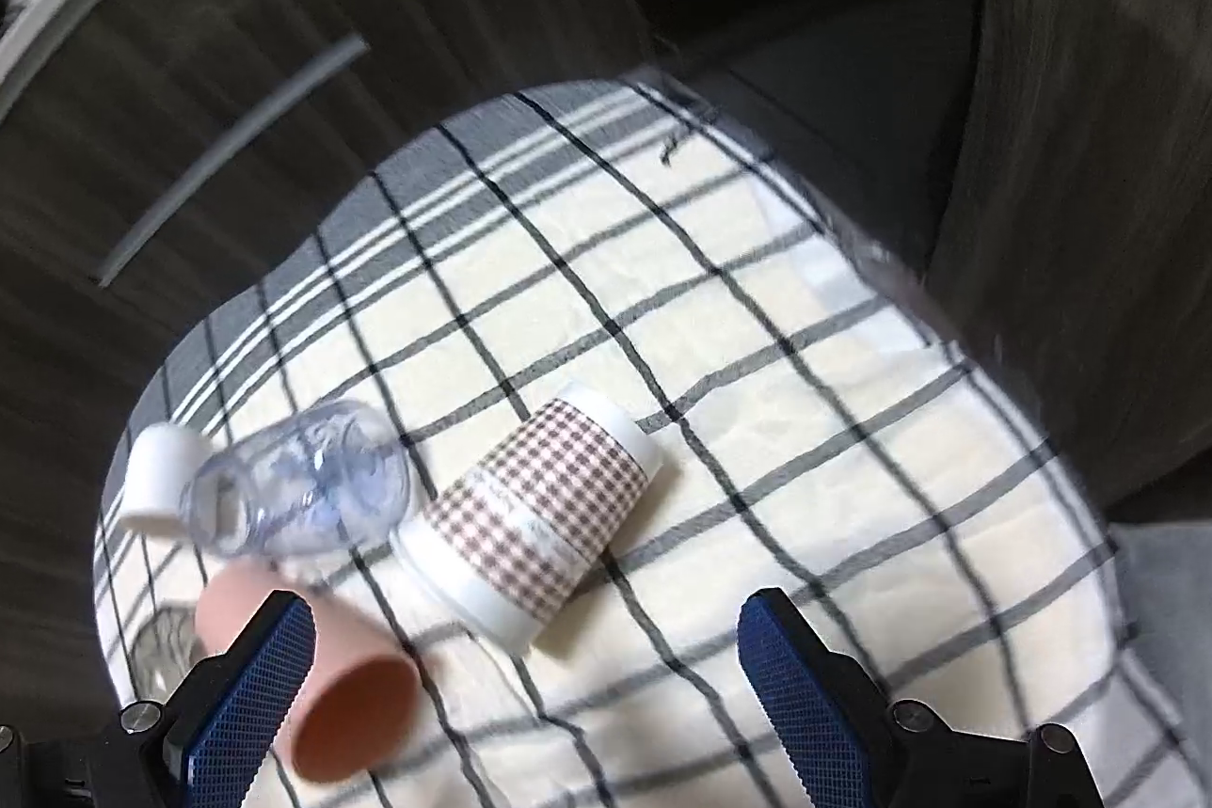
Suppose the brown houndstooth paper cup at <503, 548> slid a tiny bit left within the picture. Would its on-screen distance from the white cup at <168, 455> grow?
No

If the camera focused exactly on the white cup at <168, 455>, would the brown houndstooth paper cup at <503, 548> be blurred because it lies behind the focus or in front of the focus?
In front of the focus

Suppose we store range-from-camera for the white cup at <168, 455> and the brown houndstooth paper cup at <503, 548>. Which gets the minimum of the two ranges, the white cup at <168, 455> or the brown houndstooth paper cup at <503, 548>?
The brown houndstooth paper cup

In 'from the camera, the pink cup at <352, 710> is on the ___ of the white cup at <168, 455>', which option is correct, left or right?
Right

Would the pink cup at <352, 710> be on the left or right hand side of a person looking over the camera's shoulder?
Left

